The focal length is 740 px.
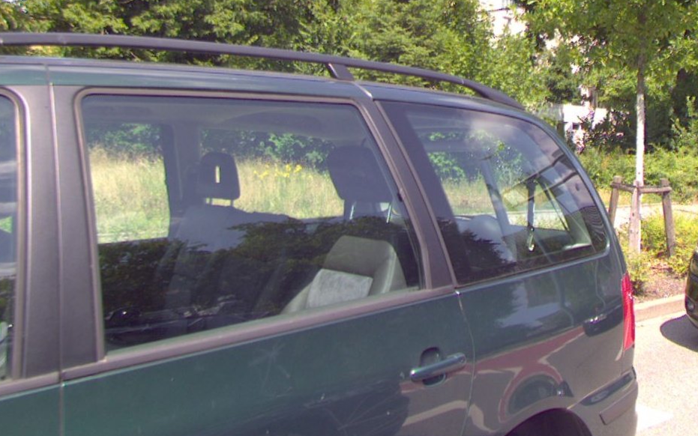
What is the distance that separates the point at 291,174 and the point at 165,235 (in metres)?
1.53

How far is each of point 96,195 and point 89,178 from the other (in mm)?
47

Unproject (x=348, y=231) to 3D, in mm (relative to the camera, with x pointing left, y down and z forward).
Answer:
(3, 61, 3628)

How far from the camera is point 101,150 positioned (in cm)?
171

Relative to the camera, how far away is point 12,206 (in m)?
2.32

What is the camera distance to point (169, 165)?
5.62ft

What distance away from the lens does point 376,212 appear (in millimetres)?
3774

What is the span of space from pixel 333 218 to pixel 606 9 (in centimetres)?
600

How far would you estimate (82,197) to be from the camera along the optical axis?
1.80 meters

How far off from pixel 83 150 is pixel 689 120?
26.4 m

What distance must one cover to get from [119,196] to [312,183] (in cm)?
47

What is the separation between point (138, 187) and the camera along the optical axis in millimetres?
1708

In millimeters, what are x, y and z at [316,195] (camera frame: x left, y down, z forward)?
(90, -63, 2115)

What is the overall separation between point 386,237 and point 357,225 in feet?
0.88

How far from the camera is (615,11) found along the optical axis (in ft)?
27.4

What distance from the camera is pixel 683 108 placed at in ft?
83.8

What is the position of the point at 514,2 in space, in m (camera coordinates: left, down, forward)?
(-2.02, -2.54, 8.85)

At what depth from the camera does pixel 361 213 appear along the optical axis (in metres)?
3.82
